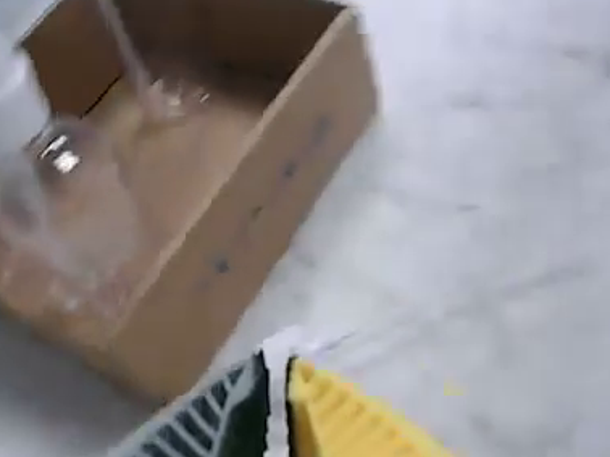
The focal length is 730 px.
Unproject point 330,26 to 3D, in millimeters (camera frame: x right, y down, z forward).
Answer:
(9, -73, 266)

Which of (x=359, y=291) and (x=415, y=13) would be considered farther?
(x=415, y=13)

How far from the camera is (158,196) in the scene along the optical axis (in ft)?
1.051

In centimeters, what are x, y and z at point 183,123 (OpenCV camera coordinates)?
(-5.7, -4.9, 34.1)

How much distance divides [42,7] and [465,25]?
259mm

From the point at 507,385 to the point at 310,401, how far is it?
0.436 feet

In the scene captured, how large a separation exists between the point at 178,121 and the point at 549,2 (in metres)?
0.175

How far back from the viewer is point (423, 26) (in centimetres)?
33.7

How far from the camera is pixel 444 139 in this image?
29.6 centimetres

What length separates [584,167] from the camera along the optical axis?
10.60 inches

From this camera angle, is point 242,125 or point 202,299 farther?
point 242,125

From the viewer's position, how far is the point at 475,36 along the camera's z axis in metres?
0.324

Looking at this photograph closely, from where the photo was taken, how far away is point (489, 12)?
1.080 feet

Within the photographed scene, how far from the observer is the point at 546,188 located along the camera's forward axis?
26.9 centimetres

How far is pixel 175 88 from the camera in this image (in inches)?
14.02

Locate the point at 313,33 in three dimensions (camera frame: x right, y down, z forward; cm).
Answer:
(0.4, -7.9, 29.5)

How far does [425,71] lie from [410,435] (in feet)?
0.785

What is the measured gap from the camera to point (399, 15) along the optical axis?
346 millimetres

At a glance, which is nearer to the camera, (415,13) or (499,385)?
(499,385)

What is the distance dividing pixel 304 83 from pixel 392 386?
10.9cm
